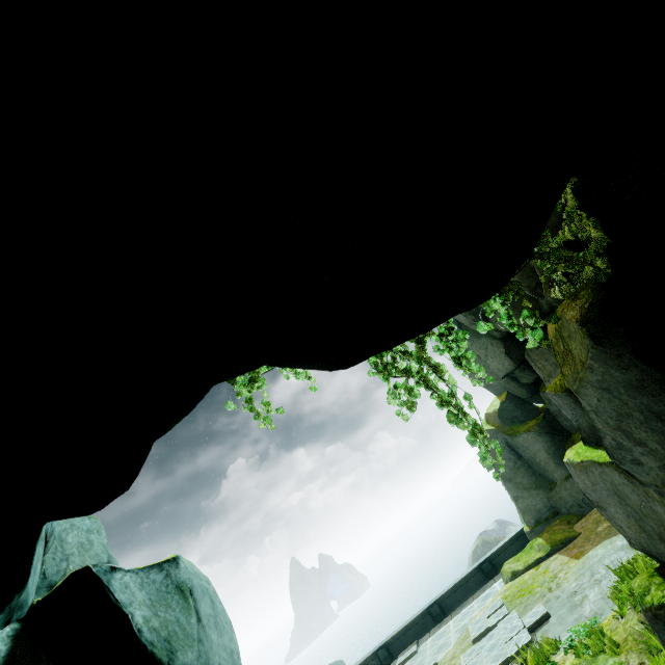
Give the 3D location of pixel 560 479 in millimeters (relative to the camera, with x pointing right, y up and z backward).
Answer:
(11104, -7158, -16188)

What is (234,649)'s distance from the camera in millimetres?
3072

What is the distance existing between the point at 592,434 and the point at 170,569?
6.52 meters

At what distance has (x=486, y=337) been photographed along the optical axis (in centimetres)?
1856

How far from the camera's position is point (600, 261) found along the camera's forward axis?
464 cm

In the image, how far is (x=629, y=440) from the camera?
442cm

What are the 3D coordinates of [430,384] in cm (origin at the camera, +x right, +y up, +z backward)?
(153, -82, -518)

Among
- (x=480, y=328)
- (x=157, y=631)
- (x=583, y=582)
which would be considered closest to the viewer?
(x=157, y=631)

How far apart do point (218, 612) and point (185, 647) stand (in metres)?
0.93

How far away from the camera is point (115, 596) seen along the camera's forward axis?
2309mm

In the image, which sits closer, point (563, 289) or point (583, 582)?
point (563, 289)

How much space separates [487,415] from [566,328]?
17.1 meters

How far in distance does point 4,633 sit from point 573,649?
8.65 meters

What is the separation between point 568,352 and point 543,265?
1376mm

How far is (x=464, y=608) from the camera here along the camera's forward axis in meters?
17.3

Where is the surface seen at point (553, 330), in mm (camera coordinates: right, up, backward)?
(3613, 26, -5441)

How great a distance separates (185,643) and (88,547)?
1.70 meters

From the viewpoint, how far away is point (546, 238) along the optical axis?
16.9ft

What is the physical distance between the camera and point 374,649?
18516mm

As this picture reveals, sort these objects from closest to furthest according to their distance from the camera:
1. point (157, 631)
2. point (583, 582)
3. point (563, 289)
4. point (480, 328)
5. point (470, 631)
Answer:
1. point (157, 631)
2. point (480, 328)
3. point (563, 289)
4. point (583, 582)
5. point (470, 631)

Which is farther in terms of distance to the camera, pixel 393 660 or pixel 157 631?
pixel 393 660

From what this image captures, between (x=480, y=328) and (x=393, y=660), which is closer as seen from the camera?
(x=480, y=328)

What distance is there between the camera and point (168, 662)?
2.21 m
